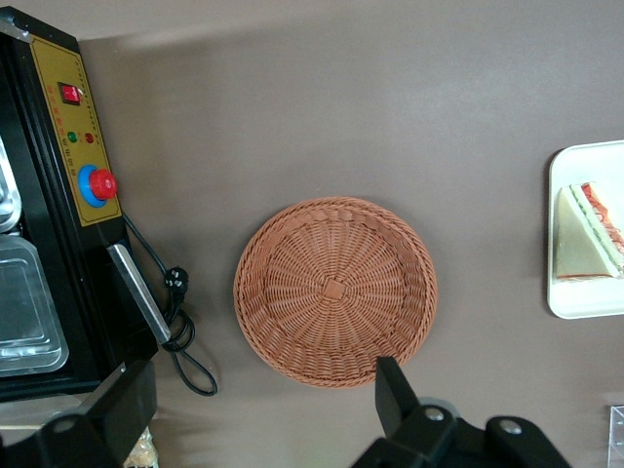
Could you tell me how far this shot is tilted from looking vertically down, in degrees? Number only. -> 12
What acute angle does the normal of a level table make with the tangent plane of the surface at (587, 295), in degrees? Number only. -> 88
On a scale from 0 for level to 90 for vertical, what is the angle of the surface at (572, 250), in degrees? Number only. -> 88
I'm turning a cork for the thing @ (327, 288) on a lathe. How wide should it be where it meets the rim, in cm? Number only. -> 27.5
